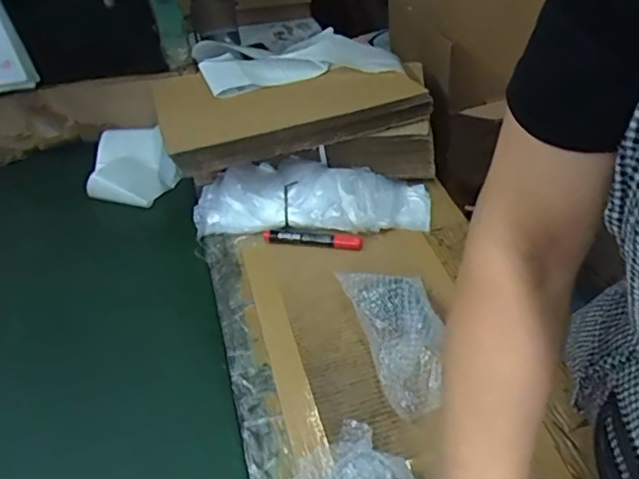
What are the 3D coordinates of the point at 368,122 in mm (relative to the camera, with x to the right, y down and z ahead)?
(68, -160, 747)

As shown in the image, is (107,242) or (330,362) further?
(107,242)

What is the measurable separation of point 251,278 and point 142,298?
19.1cm

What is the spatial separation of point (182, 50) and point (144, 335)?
0.431 m

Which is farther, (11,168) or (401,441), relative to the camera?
(11,168)

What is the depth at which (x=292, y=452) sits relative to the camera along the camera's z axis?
1.723 feet

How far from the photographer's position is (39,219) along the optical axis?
0.813 m

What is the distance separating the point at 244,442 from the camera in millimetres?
544

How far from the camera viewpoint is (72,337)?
28.47 inches

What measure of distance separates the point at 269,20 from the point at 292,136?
709 mm

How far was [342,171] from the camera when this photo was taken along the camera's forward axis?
75.4 centimetres

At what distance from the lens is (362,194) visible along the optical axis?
736mm

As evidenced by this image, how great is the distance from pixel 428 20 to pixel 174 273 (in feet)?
2.294

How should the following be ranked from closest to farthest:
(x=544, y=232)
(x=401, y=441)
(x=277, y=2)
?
(x=544, y=232)
(x=401, y=441)
(x=277, y=2)

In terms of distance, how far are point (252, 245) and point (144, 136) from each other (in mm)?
305

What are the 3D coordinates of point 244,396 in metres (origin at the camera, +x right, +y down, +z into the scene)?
(-0.079, 0.166, 0.575)

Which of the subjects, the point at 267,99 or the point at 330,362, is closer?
the point at 330,362

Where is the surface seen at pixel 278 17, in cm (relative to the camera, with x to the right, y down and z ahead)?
(-10.0, -53.6, 131.0)

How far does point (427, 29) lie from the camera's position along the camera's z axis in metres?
1.075

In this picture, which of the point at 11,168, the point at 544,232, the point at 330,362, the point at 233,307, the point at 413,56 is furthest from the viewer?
the point at 413,56

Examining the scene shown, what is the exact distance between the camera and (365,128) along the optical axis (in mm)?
746

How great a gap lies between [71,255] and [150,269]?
0.111 meters

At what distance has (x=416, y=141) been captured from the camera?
76.8cm
